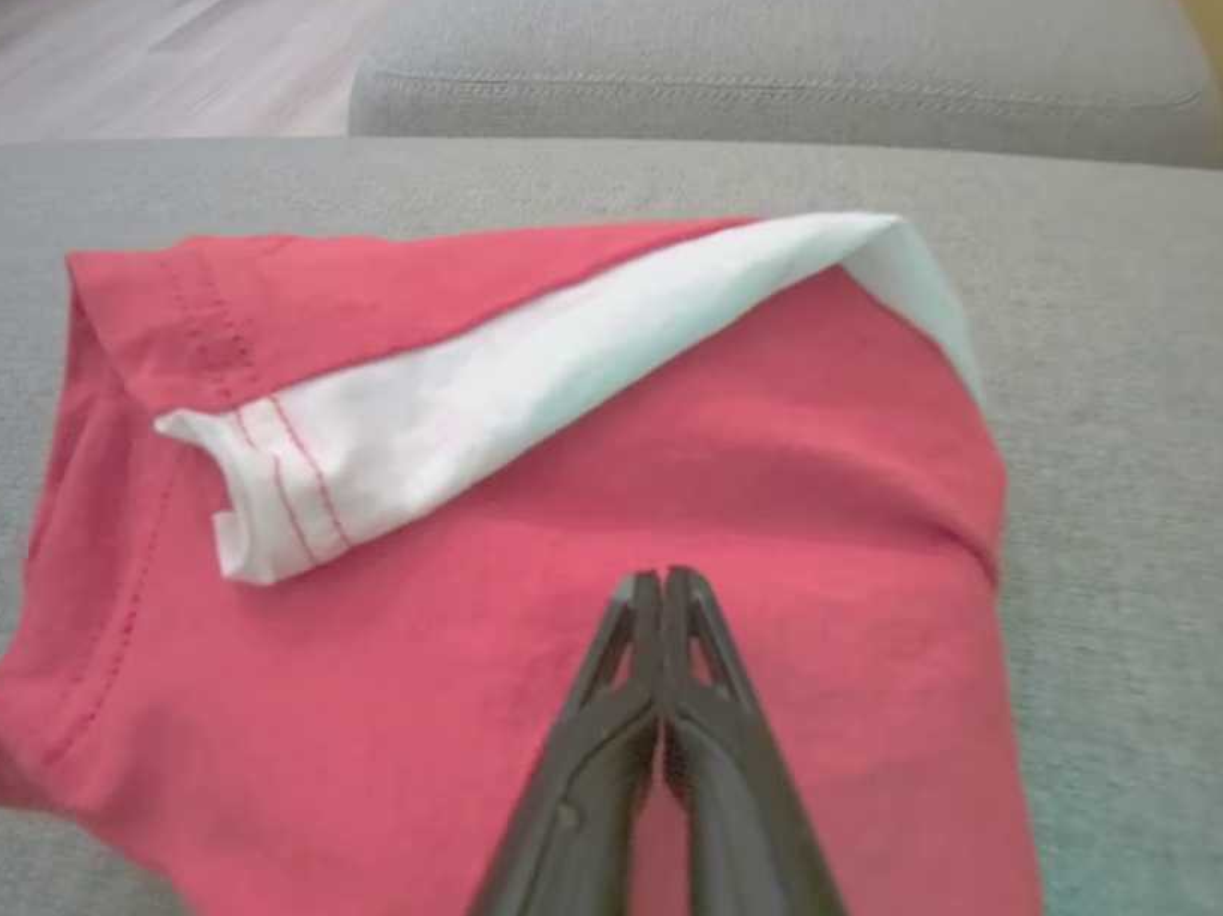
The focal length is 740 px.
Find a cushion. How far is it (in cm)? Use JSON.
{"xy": [940, 42], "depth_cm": 40.2}
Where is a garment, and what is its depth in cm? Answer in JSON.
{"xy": [394, 434], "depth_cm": 11.2}
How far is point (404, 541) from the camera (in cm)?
11.6
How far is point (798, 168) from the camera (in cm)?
28.0
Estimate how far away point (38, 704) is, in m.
0.113
